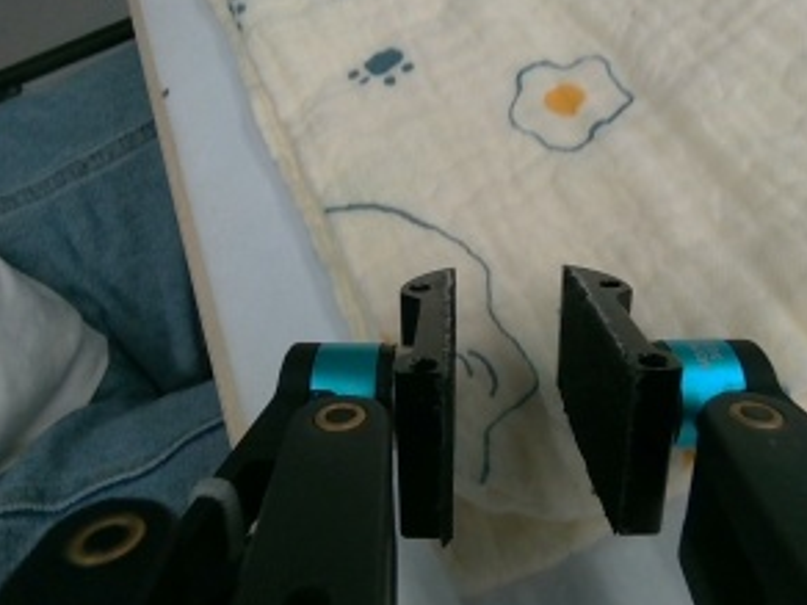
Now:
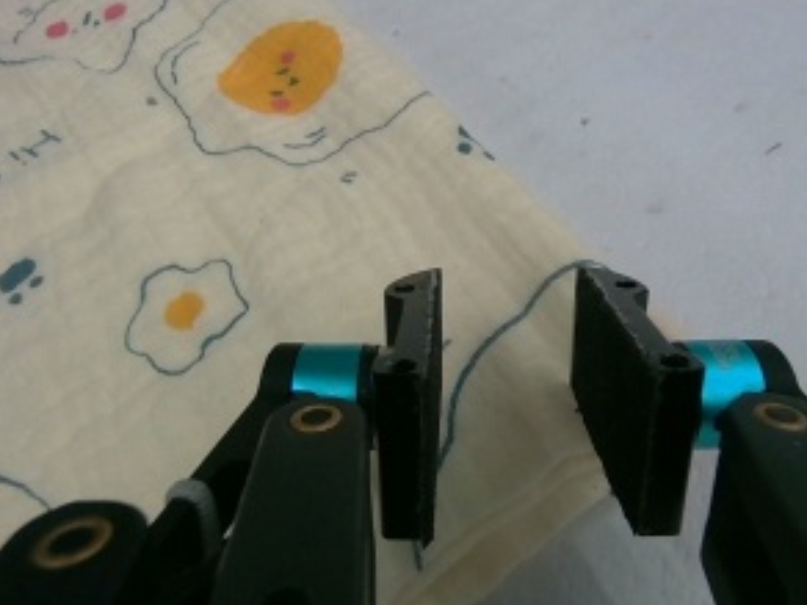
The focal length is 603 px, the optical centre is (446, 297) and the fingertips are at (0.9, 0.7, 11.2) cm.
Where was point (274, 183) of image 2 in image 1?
out of view
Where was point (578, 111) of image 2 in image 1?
out of view
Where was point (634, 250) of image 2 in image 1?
out of view
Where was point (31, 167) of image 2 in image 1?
out of view
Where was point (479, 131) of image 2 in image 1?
out of view
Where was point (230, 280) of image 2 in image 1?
[609, 75]
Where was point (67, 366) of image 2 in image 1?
[455, 137]
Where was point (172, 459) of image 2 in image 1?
[580, 219]
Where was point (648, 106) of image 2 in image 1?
out of view
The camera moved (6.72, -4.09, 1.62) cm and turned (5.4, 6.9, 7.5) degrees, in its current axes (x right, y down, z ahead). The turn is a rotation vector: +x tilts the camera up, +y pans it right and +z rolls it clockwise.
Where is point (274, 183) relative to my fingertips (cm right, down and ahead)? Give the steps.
Match in image 1: out of view, so can't triangulate
Depth by eye ~ 15.7 cm
Right of the camera = (x - centre x) * depth / focal length = (274 - 446) * 15.7 / 603 = -4.5 cm
Down from the camera = (y - centre y) * depth / focal length = (183 - 297) * 15.7 / 603 = -3.0 cm
From the fingertips = (right, down, depth) - fingertips = (-4.5, -3.0, 15.7) - (0.9, 0.7, 11.2) = (-5.4, -3.7, 4.5) cm
Between the fingers? no
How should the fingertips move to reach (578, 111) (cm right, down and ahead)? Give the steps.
Match in image 1: out of view, so can't triangulate
Depth by eye ~ 15.4 cm
Right of the camera = (x - centre x) * depth / focal length = (578 - 446) * 15.4 / 603 = 3.4 cm
Down from the camera = (y - centre y) * depth / focal length = (111 - 297) * 15.4 / 603 = -4.8 cm
From the fingertips = (right, down, depth) - fingertips = (3.4, -4.8, 15.4) - (0.9, 0.7, 11.2) = (2.5, -5.5, 4.2) cm
Between the fingers? no
